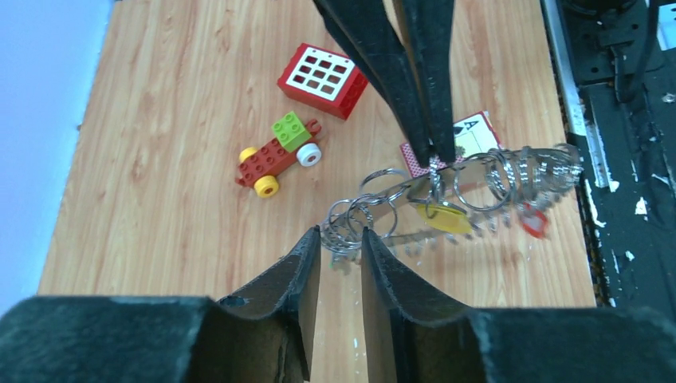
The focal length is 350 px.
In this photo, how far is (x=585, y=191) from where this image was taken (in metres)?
0.315

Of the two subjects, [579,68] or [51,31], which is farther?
[51,31]

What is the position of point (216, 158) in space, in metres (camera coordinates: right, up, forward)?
(-0.173, 0.049, 0.467)

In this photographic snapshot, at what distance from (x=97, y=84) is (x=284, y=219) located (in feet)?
1.552

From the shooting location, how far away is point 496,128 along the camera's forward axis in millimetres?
356

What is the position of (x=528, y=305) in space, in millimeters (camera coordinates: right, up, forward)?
(163, -98, 302)

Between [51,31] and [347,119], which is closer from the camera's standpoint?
[347,119]

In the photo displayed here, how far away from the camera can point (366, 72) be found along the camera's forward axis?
13.7 centimetres

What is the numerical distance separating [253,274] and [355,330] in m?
0.136

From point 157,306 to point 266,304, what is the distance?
41 millimetres

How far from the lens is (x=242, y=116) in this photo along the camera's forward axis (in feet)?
1.550

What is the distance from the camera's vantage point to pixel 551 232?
31.3 cm

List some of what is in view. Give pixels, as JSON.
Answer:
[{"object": "red tag", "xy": [534, 221]}]

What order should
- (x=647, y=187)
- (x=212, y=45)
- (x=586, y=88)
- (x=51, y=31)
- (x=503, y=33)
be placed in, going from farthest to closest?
(x=51, y=31)
(x=212, y=45)
(x=503, y=33)
(x=586, y=88)
(x=647, y=187)

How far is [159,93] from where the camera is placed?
0.543m

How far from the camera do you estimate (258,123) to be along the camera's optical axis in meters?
0.460

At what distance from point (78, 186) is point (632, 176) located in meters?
0.720

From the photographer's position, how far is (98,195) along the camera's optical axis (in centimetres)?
52.1
